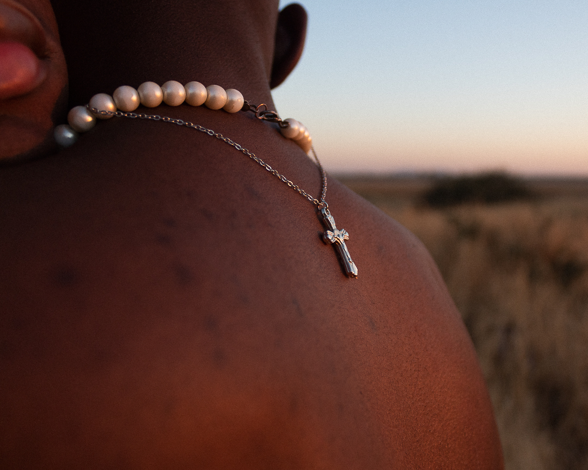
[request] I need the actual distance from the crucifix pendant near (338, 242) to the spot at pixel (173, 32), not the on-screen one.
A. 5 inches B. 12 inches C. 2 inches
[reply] A
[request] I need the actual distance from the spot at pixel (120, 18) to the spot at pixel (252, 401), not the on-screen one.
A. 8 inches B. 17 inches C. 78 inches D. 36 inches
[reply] A
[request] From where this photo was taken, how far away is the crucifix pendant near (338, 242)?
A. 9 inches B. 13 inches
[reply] B
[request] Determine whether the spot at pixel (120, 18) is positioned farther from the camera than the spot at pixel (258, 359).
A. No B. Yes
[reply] B
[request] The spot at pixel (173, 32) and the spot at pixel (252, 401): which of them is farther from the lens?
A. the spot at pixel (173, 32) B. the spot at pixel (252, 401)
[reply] A
